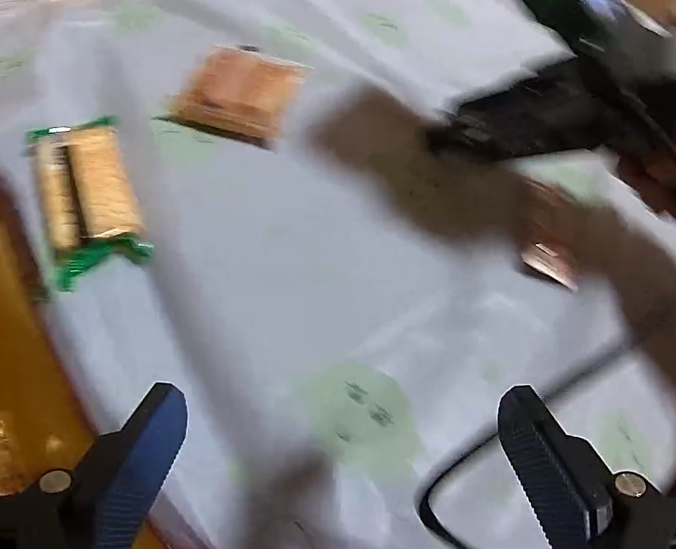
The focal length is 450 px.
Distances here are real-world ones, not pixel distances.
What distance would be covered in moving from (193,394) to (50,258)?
0.345 ft

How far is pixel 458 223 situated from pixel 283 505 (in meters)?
0.177

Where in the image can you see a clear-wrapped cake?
(238, 96)

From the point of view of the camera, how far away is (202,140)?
25.2cm

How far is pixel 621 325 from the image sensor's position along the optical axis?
238 mm

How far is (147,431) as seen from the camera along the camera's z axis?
0.088 metres

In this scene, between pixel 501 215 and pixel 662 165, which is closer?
pixel 662 165

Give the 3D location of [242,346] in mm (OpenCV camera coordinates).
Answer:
(-43, 33, 199)

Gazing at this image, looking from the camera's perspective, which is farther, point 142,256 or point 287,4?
point 287,4

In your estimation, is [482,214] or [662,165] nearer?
[662,165]

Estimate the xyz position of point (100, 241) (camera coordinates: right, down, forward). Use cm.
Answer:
(-11.6, -1.5, 20.0)

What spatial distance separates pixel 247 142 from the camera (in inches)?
10.13

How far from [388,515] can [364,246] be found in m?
0.134

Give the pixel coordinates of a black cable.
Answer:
(427, 514)

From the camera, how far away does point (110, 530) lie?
0.214 ft

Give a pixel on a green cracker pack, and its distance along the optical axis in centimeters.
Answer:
(87, 191), 20.5 centimeters

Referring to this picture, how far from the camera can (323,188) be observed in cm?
25.0

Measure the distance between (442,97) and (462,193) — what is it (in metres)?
0.095

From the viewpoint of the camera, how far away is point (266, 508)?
0.167 meters

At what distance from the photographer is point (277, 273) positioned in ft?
0.721
